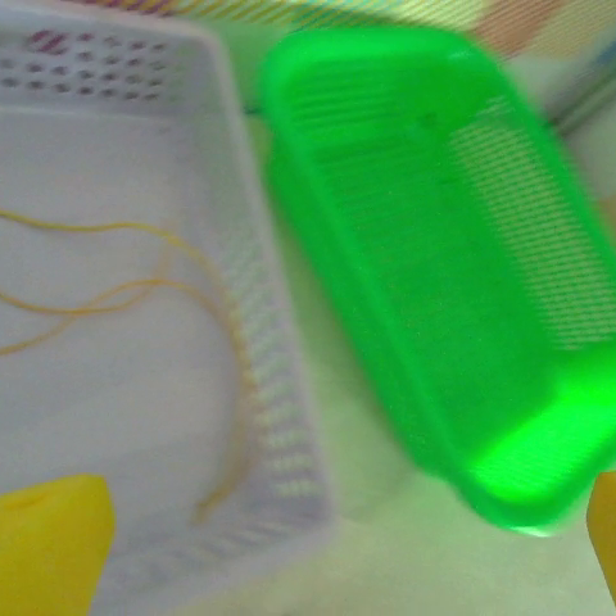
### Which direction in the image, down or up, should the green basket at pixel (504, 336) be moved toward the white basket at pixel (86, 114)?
Up

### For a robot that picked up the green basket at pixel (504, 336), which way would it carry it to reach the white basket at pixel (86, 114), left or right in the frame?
Left

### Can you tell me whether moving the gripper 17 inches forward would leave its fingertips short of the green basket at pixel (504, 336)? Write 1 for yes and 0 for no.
0

